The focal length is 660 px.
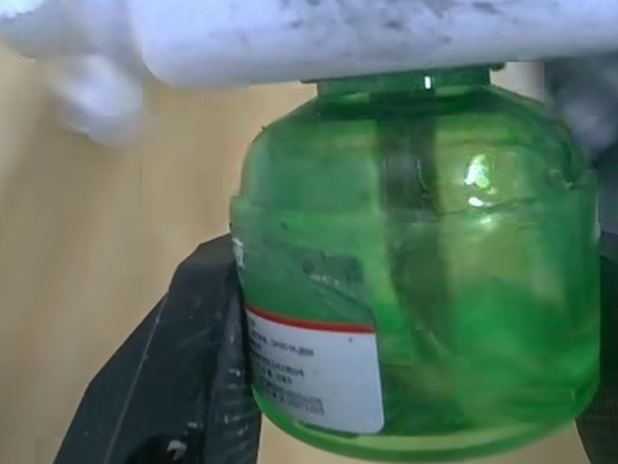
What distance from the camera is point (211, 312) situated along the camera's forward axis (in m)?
0.070

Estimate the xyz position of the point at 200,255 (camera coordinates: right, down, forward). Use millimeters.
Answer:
(-13, 3, 82)

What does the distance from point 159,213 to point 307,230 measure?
221mm

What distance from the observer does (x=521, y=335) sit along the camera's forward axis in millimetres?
65

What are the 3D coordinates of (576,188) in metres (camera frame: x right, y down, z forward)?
(0.027, -0.004, 0.064)

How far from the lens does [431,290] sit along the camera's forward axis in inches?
2.45

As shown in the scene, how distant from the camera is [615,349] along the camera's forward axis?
71 millimetres

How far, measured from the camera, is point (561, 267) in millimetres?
65

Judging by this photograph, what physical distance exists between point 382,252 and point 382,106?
13 millimetres

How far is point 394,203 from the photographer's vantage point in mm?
60

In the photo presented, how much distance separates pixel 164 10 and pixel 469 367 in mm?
44

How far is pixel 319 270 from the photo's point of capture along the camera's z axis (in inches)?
2.54

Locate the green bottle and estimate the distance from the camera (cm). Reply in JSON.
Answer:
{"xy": [416, 265], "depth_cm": 6.1}

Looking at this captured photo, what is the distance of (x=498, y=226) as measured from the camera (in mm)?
61

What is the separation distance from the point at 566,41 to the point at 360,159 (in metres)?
0.022
